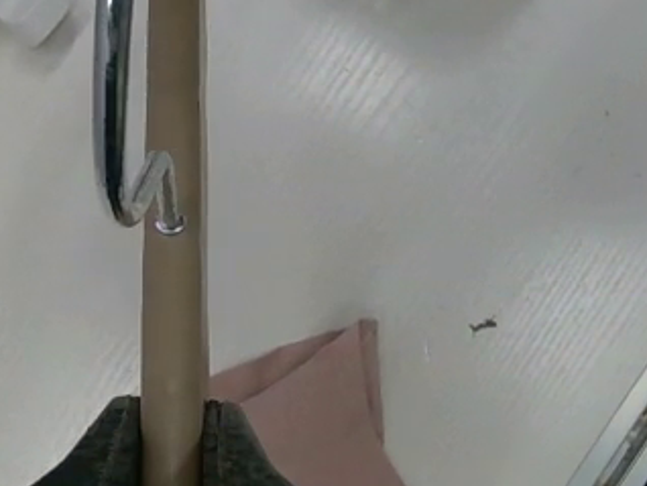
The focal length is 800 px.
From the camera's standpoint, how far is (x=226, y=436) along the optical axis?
0.115m

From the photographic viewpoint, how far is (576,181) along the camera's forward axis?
39.1cm

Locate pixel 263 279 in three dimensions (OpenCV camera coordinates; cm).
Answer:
(-2.9, 1.7, 37.3)

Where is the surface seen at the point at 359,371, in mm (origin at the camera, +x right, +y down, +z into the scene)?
(16, 59, 368)

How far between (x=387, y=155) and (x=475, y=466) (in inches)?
5.87

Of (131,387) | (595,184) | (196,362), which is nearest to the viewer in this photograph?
(196,362)

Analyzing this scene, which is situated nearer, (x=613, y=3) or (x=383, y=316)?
(x=383, y=316)

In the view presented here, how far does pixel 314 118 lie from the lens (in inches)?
15.28

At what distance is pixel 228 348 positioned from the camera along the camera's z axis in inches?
14.41

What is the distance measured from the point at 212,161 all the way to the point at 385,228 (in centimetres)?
8.7

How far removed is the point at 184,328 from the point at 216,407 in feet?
0.049

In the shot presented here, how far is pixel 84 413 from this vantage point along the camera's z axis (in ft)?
1.167

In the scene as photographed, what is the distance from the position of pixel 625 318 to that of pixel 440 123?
0.123m

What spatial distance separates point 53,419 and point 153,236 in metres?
0.258

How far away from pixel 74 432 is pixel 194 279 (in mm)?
255

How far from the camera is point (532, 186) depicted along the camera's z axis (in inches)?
15.33

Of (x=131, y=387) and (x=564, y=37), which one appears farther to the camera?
(x=564, y=37)

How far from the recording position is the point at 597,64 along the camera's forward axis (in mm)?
401

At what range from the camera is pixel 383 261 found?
1.242 feet

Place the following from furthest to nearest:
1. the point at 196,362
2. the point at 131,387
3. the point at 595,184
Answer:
the point at 595,184 → the point at 131,387 → the point at 196,362

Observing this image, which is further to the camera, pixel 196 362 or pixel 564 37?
pixel 564 37

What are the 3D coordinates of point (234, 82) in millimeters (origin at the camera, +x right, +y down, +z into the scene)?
(-43, -76, 389)

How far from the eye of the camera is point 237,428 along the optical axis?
12.0 centimetres
